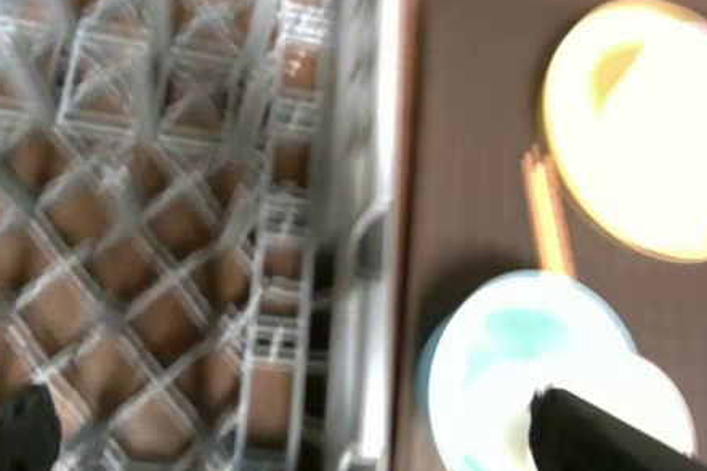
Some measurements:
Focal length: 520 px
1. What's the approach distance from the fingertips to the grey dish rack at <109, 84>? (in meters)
About 0.225 m, forward only.
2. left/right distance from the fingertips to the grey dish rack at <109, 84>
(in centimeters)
Maybe 10.0 cm left.
